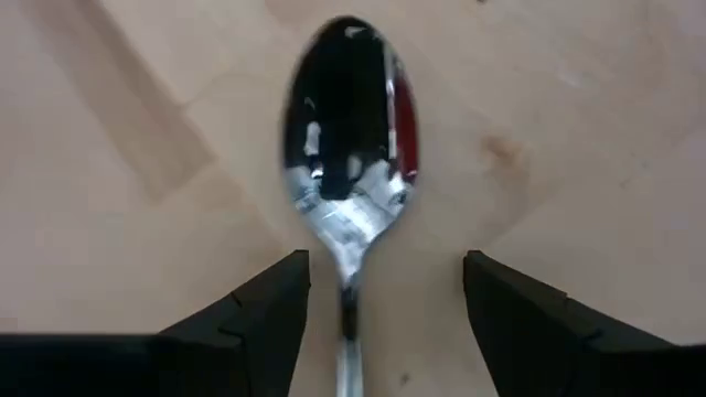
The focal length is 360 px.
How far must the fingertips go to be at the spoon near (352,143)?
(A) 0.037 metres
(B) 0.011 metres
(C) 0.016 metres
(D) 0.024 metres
(A)
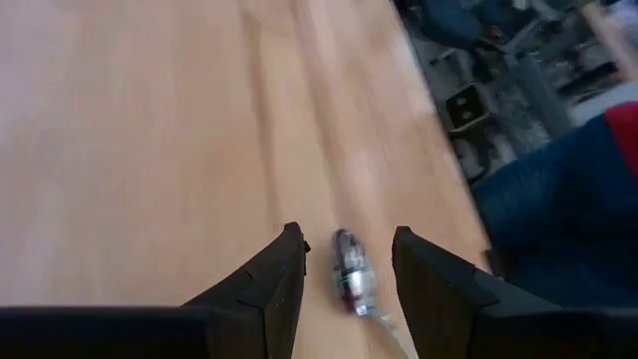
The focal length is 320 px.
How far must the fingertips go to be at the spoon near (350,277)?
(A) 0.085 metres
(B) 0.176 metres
(A)
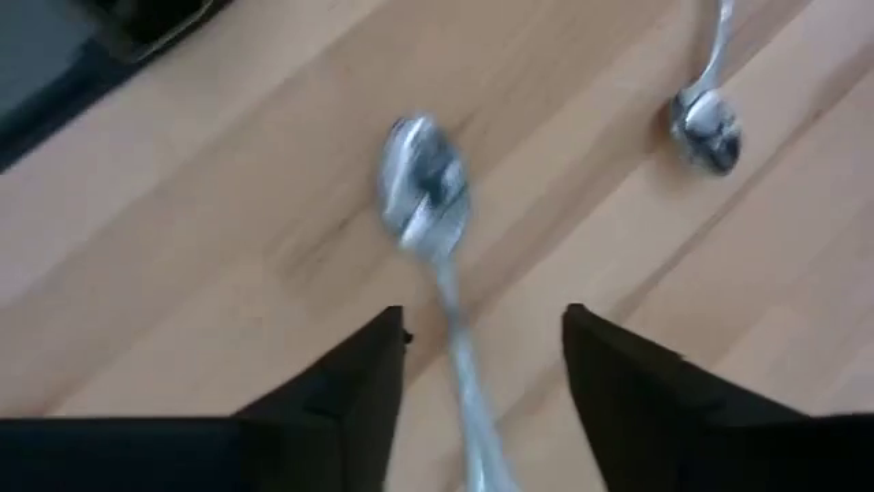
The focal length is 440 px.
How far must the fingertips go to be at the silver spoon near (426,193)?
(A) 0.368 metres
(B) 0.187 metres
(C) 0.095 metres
(C)
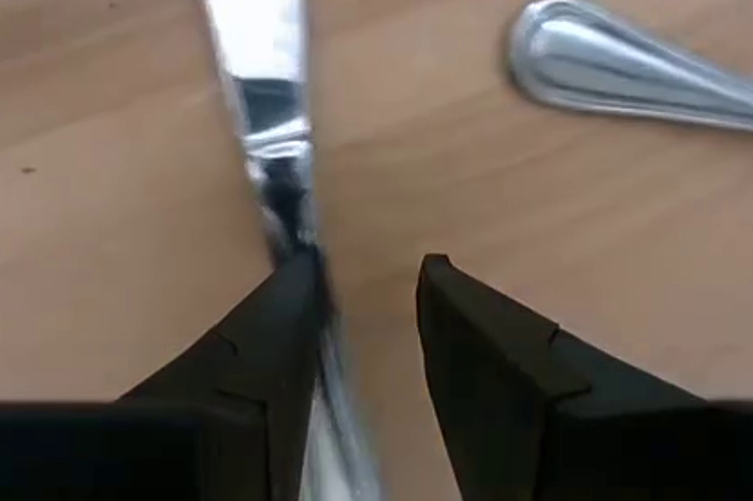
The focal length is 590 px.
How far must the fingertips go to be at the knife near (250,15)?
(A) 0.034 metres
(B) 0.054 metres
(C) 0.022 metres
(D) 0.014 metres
(B)
